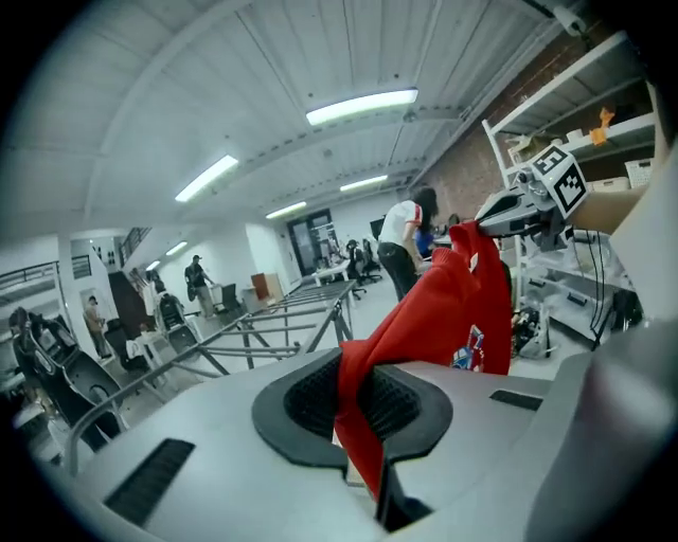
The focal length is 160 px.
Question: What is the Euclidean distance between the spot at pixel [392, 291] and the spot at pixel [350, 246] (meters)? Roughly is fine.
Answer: 1.2 m.

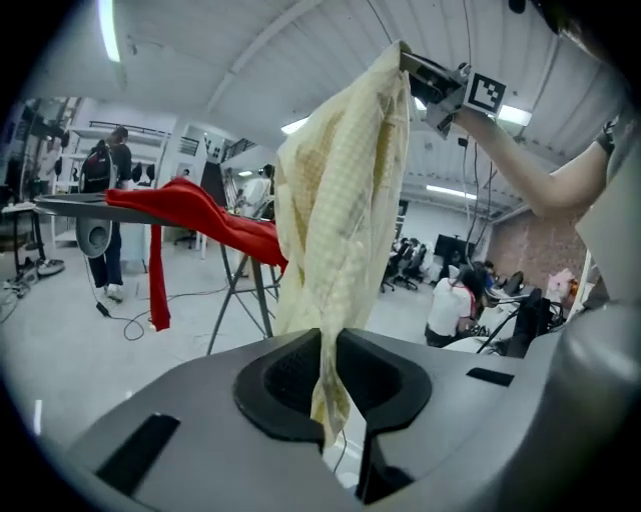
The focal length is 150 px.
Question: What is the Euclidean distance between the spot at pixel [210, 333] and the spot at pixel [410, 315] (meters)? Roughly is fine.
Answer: 2.4 m.

